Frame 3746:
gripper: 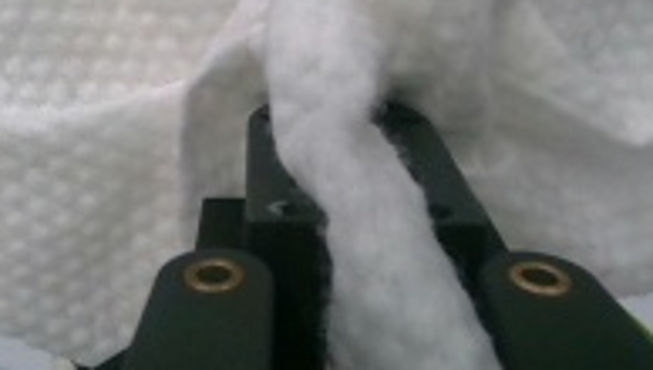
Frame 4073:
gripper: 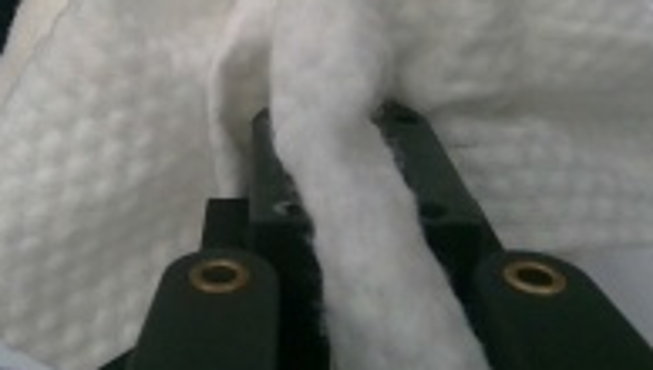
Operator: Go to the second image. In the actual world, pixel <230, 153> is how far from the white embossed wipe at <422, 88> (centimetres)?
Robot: Roughly 3.0cm.
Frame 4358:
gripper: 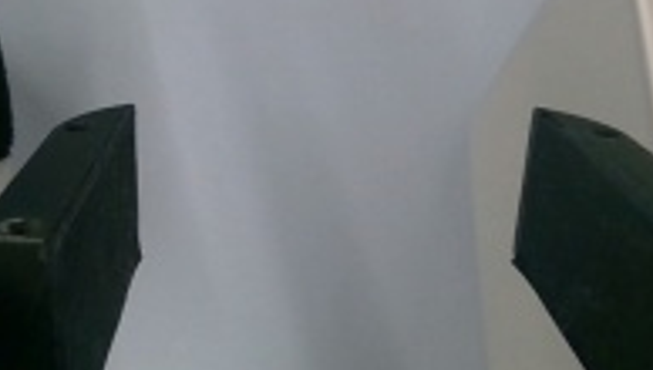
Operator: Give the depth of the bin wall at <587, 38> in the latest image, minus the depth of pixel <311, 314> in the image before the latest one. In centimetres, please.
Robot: 10.0cm.
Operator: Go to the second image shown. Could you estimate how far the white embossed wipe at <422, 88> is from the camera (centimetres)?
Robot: Roughly 11.0cm.
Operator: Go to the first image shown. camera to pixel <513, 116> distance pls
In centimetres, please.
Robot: Roughly 10.5cm.
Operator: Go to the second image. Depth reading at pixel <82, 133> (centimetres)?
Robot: Roughly 9.6cm.
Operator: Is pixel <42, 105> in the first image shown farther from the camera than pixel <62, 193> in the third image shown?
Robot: Yep.
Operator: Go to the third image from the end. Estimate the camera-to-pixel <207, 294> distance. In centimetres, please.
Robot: Roughly 6.9cm.
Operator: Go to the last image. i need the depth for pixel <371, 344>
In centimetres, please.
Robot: Roughly 27.0cm.
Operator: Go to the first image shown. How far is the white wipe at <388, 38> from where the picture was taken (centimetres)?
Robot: Roughly 9.4cm.
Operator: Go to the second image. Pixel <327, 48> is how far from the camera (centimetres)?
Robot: Roughly 8.8cm.
